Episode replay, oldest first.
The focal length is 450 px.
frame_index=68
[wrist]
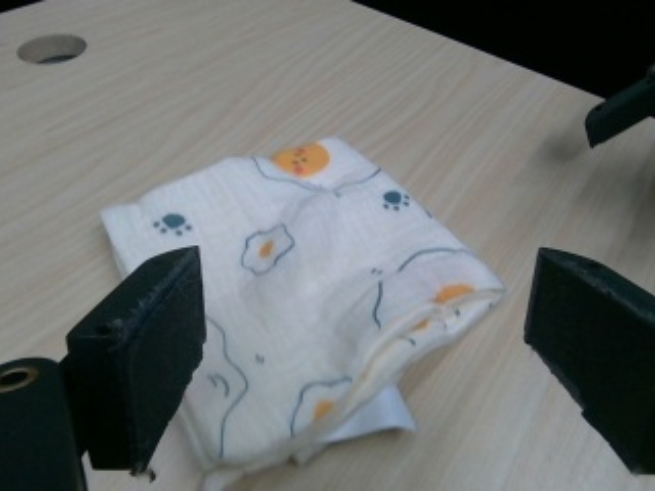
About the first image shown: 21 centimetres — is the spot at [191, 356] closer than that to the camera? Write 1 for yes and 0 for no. 1
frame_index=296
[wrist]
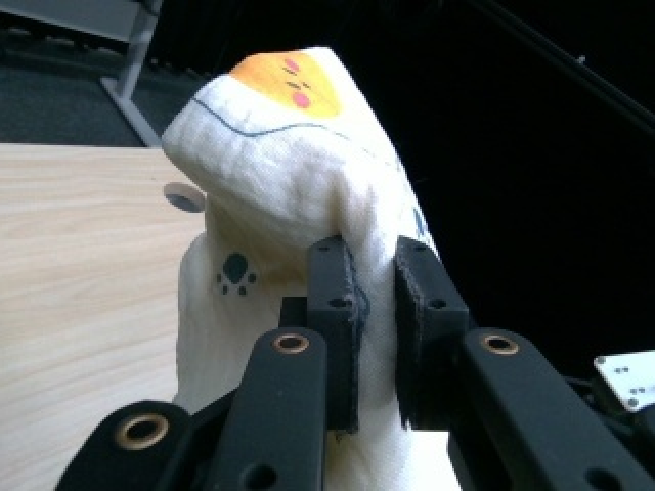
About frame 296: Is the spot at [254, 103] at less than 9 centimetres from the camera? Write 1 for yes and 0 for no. 0
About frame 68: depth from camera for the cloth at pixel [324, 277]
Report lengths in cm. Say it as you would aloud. twenty-one centimetres
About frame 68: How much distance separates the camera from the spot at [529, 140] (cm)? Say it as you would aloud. thirty-one centimetres
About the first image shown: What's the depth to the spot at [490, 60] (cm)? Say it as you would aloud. thirty-eight centimetres
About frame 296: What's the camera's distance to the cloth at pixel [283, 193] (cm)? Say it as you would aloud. eleven centimetres
